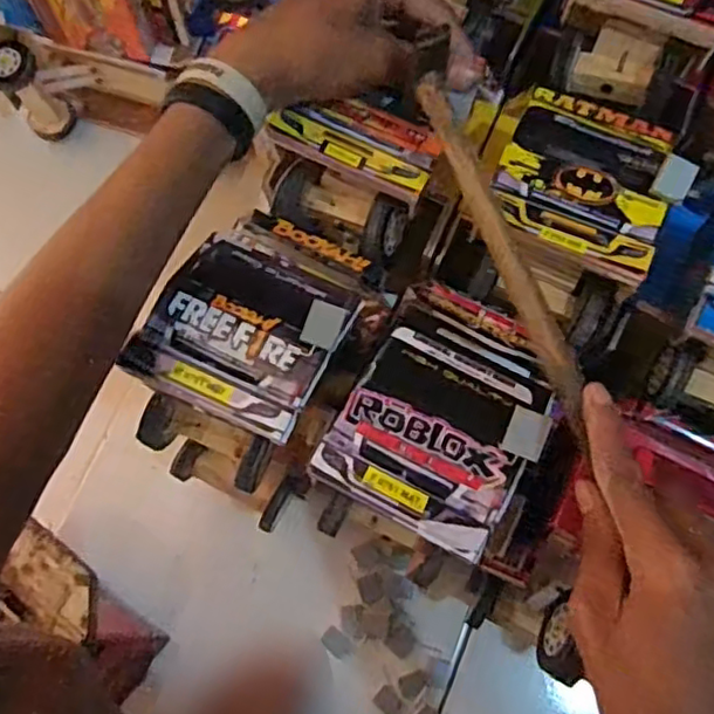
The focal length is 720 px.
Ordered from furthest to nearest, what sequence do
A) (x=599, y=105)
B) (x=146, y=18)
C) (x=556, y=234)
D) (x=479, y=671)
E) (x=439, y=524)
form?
(x=479, y=671), (x=146, y=18), (x=599, y=105), (x=556, y=234), (x=439, y=524)

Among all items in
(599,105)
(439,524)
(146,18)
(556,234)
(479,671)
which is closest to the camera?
(439,524)

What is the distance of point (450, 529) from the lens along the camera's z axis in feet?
1.22

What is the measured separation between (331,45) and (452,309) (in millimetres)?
168

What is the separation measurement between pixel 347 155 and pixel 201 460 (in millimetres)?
310

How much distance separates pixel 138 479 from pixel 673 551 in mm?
534

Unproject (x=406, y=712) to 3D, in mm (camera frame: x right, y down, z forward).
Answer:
(45, 319, 648)

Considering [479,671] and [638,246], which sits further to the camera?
[479,671]

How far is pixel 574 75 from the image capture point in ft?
1.64

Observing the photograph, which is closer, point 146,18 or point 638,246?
point 638,246

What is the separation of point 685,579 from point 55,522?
1.896 ft

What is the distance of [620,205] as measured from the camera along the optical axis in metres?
0.42

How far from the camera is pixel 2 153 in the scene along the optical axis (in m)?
0.81

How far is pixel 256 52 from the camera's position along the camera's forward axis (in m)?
0.37

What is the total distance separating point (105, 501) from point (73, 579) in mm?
180

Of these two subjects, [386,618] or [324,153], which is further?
[386,618]

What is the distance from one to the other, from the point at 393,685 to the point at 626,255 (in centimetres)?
44.9

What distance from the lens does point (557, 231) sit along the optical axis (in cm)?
40.7

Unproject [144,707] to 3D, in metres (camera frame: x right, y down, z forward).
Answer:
(-0.191, 0.316, 0.650)

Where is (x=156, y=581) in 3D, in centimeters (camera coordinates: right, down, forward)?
(-19.0, 21.3, 68.5)

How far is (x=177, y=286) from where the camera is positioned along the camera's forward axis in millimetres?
405

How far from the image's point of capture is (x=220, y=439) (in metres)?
0.45

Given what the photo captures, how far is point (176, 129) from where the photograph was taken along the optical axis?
352 mm
